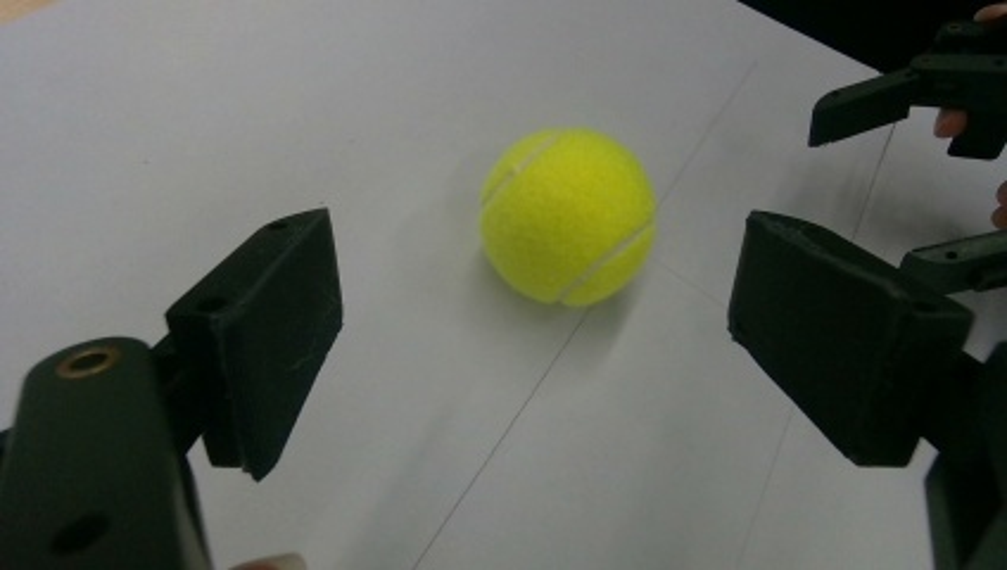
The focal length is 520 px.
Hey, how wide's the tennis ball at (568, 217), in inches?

2.4 inches

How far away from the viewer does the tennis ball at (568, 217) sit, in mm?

169 millimetres

